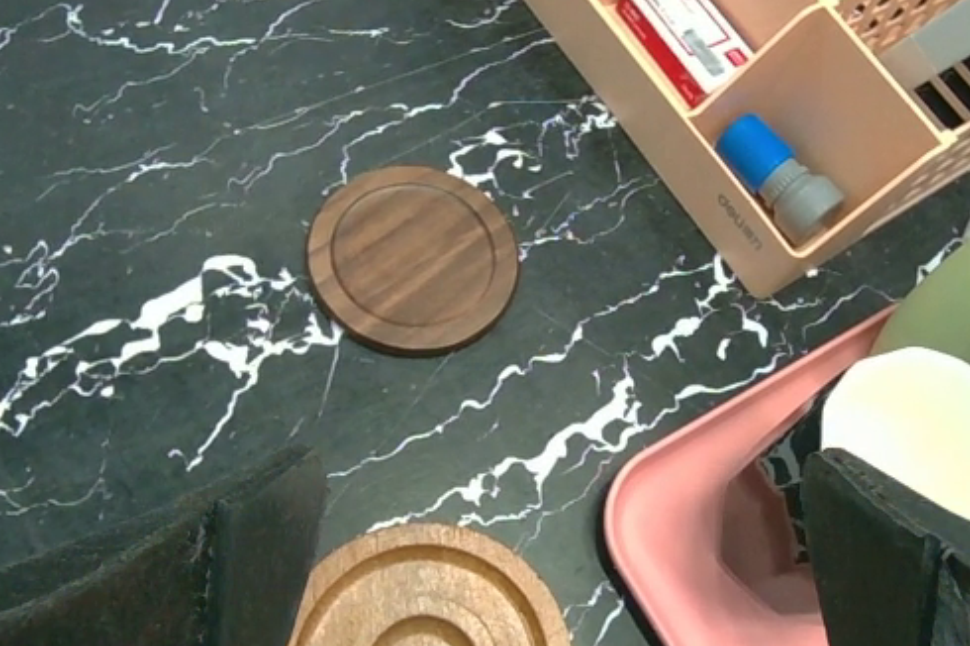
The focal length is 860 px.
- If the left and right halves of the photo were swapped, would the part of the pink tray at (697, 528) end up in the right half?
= no
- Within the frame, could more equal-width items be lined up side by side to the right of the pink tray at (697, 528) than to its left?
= no
